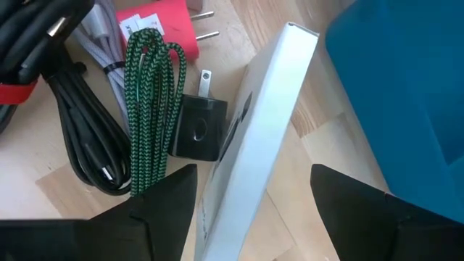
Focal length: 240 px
Up or down in my own frame, to aim at the box near (254, 138)?
Answer:
up
